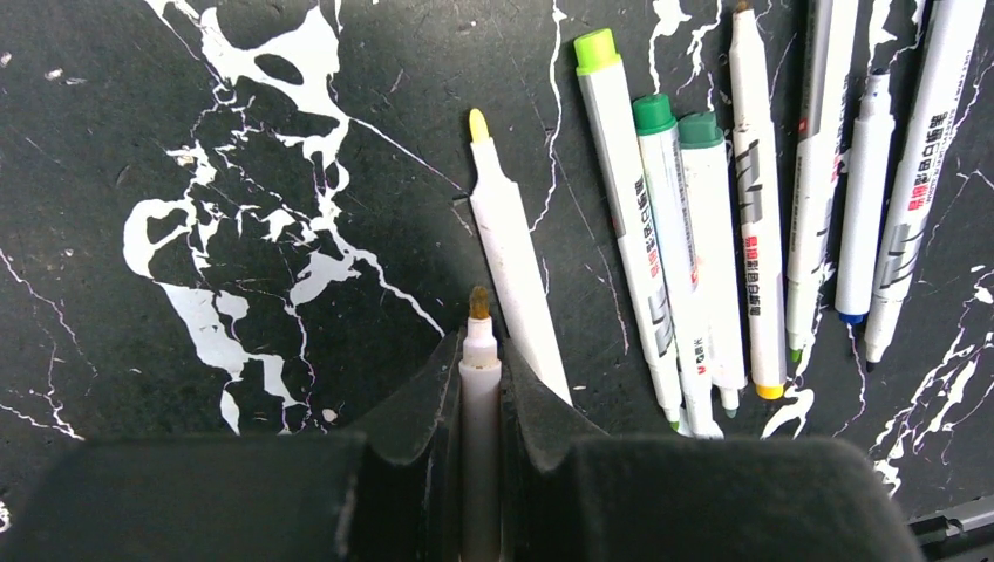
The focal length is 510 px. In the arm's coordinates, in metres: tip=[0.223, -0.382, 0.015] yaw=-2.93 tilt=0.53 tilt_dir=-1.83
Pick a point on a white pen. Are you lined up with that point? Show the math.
White pen: at (947, 59)
Where the gripper would land: (479, 345)
Error right in the picture ≈ 0.133 m
Error up in the picture ≈ 0.079 m
Picture right, in the arm's axes = (cos(yaw), sin(yaw)) = (cos(-2.93), sin(-2.93)) = (-0.978, -0.210)
Picture up, in the arm's axes = (-sin(yaw), cos(yaw)) = (0.210, -0.978)
Move = error right × picture right + error up × picture up = 0.133 × (-0.978, -0.210) + 0.079 × (0.210, -0.978) = (-0.113, -0.105) m
Target = tip + move = (0.223, -0.382) + (-0.113, -0.105) = (0.110, -0.487) m
Distance to move = √((-0.113)² + (-0.105)²) = 0.154 m
Lined up (within 0.02 m)? 0.154 ≥ 0.02, so no
